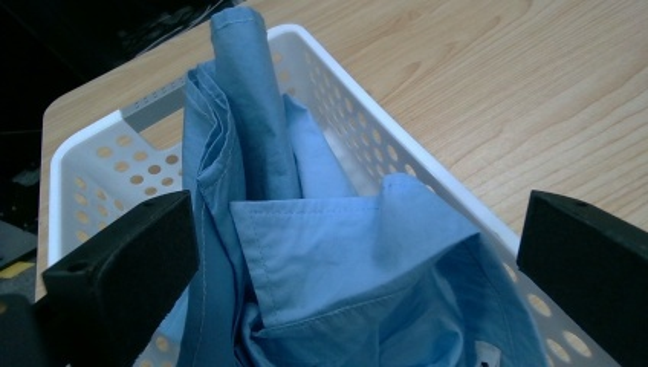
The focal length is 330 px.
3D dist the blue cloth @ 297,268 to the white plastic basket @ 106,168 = 163mm.
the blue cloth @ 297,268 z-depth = 128mm.
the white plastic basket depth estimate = 215mm.
